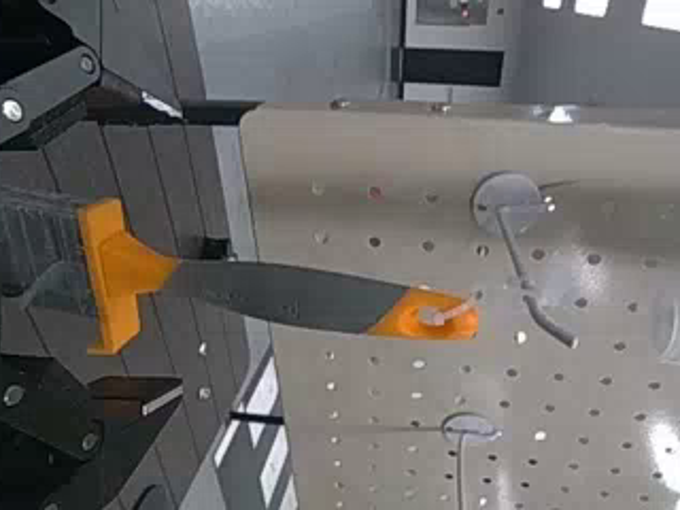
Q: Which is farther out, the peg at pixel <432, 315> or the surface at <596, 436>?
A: surface at <596, 436>
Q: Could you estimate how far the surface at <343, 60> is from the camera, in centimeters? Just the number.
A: 248.0
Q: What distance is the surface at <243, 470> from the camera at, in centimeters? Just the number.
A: 280.5
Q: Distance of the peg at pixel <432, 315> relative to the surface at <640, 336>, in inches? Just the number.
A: 6.6
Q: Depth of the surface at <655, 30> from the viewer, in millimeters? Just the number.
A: 2626
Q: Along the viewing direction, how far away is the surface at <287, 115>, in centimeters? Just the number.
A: 22.5
